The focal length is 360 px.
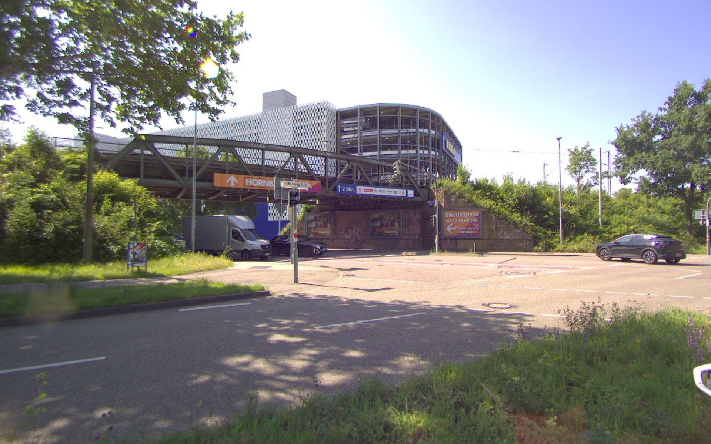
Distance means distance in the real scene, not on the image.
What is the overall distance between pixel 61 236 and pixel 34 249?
42.0 inches

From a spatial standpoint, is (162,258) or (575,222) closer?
(162,258)

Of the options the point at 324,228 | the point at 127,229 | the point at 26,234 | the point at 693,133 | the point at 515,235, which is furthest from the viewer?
the point at 693,133

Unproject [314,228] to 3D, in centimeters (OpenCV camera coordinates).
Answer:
(-514, 44, 4350)

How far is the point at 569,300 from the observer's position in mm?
8279

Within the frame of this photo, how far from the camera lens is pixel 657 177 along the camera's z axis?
168 ft

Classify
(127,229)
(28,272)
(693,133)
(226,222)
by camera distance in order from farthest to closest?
1. (693,133)
2. (226,222)
3. (127,229)
4. (28,272)

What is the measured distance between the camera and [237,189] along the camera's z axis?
3422 cm

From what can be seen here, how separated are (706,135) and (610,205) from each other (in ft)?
69.5

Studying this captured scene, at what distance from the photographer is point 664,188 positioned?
53.8 meters

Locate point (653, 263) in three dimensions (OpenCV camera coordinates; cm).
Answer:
(1469, 189, 1813)

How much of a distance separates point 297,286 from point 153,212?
15886mm

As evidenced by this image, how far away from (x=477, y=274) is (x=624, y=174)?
50608 millimetres

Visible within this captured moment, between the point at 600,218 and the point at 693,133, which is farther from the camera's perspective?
the point at 693,133

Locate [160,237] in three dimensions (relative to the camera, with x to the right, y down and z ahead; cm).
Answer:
(-1134, 72, 2093)

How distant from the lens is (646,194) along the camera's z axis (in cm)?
5462

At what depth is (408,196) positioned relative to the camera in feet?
125

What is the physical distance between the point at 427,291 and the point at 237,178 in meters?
22.7

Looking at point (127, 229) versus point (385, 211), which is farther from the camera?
point (385, 211)

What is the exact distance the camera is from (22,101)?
31.8ft

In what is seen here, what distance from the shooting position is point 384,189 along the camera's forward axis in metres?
36.0

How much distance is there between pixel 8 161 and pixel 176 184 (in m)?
9.67

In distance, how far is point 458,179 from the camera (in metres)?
39.9
